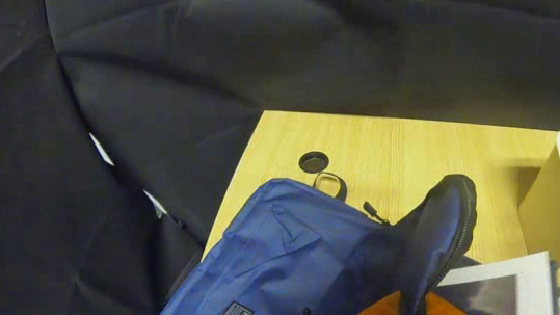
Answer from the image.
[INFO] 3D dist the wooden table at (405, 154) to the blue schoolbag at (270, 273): 37.8 cm
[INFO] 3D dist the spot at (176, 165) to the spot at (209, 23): 43.1 cm
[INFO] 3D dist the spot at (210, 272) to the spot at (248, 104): 44.3 cm
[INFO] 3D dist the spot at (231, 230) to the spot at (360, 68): 37.1 cm
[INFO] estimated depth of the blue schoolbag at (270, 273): 36.0 cm
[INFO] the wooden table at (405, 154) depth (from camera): 59.4 cm
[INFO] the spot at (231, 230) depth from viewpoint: 40.1 cm
